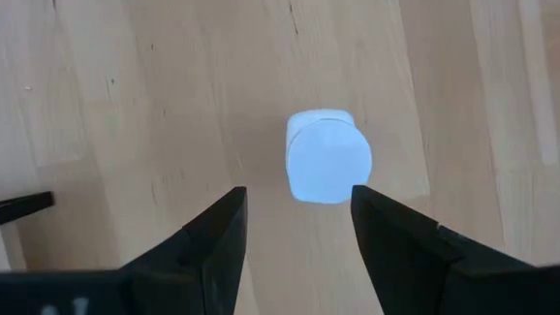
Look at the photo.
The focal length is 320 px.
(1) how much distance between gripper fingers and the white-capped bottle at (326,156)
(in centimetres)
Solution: That's about 3.9 cm.
